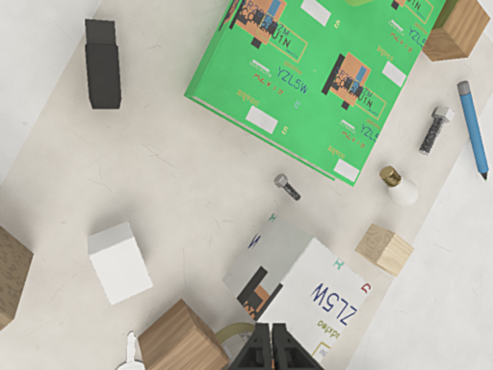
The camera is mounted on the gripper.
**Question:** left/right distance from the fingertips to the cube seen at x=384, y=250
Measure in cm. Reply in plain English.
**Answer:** Looks like 11.0 cm to the right.

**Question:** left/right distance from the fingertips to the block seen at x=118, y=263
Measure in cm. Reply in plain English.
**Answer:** Looks like 8.6 cm to the left.

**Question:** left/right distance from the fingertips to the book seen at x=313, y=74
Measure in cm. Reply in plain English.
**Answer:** Looks like 4.0 cm to the right.

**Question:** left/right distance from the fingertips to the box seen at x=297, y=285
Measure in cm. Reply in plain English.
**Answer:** Looks like 2.6 cm to the right.

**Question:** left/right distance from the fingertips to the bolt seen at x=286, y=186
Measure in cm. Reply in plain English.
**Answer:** Looks like 2.4 cm to the right.

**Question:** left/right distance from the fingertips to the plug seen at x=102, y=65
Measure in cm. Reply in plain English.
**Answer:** Looks like 9.2 cm to the left.

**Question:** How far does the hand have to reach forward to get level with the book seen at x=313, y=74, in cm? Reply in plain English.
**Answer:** Roughly 17.8 cm.

